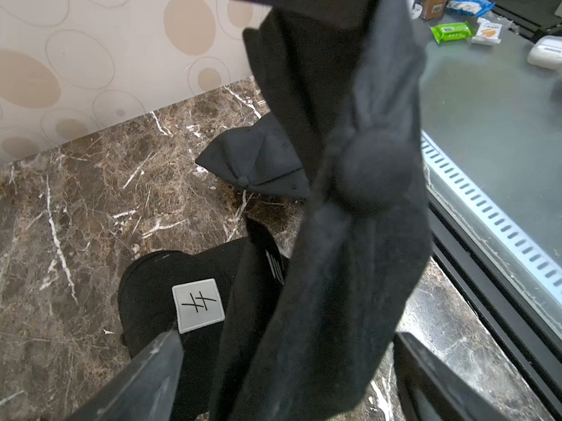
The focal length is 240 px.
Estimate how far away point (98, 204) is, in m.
0.415
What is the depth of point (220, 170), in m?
0.340
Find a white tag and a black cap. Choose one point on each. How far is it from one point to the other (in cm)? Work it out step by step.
White tag: at (200, 309), depth ≈ 25.8 cm
Black cap: at (251, 156), depth ≈ 33.2 cm
Difference in the image plane ≈ 17.7 cm
Depth difference = 33.2 - 25.8 = 7.4 cm
Total distance = sqrt(difference in the image plane^2 + depth difference^2) = sqrt(17.7^2 + 7.4^2) = 19.2 cm
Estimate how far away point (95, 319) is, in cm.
32.3
